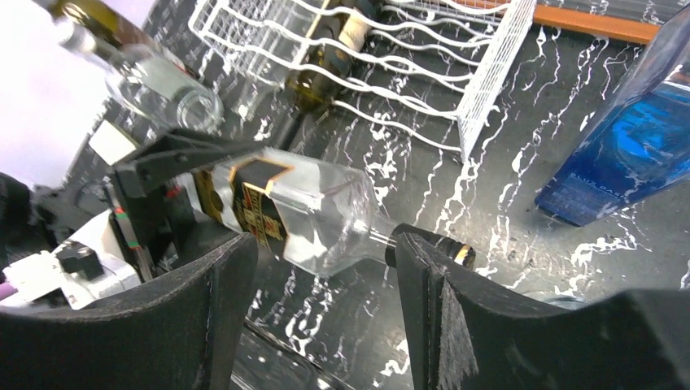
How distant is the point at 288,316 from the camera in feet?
1.582

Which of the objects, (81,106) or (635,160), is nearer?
(635,160)

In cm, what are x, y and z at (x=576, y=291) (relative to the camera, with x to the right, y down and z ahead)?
(25.2, 10.1, 38.1)

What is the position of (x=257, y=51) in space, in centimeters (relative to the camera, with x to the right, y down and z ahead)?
(-13.5, -22.5, 53.8)

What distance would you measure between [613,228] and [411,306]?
1.238ft

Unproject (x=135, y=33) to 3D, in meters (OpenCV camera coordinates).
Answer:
(-0.303, -0.238, 0.503)

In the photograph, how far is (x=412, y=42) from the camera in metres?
0.508

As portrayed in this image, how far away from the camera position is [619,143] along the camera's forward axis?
0.684 ft

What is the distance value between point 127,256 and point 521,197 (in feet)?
1.327

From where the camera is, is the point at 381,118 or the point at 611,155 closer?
the point at 611,155

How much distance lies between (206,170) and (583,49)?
46.2 centimetres

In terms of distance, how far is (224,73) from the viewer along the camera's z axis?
0.614 meters

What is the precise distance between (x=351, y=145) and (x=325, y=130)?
50 millimetres

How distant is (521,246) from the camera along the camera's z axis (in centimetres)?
40.8

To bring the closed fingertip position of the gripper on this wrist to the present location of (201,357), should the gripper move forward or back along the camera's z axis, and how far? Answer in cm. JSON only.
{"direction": "back", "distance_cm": 5.9}

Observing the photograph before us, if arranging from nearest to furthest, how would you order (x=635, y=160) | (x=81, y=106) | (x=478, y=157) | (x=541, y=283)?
(x=635, y=160) < (x=541, y=283) < (x=478, y=157) < (x=81, y=106)

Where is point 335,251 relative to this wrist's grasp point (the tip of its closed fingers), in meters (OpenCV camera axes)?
(0.001, 0.018, 0.086)

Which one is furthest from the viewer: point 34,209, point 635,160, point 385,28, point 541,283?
point 385,28

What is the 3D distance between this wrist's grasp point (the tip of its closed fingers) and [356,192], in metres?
0.096

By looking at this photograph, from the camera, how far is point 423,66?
495 millimetres

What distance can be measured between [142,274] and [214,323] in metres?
0.196

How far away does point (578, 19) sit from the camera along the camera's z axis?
426 mm

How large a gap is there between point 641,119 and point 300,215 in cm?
19.5

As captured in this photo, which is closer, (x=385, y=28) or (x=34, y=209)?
(x=34, y=209)

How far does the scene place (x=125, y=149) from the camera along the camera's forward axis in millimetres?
607

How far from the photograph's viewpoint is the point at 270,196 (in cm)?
24.2

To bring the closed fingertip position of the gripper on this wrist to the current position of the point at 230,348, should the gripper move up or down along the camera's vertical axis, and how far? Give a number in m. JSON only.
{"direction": "down", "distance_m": 0.032}
